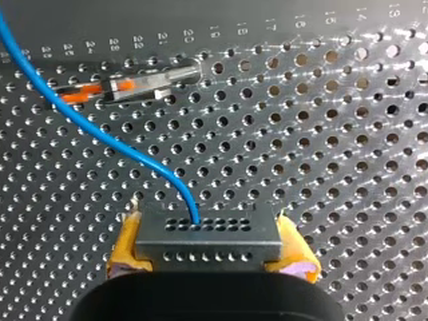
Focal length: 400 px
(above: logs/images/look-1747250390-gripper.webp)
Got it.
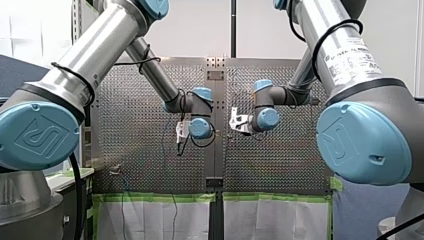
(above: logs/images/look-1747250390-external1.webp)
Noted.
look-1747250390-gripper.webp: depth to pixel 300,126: 30.2 cm
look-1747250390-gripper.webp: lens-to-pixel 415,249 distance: 30.9 cm
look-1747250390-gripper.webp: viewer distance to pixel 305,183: 31.2 cm
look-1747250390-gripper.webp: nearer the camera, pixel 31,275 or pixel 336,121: Pixel 336,121
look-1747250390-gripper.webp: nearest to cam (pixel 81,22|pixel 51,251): Pixel 81,22
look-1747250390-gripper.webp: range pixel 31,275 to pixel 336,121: 32.0 cm
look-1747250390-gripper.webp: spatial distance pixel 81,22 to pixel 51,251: 21.2 cm
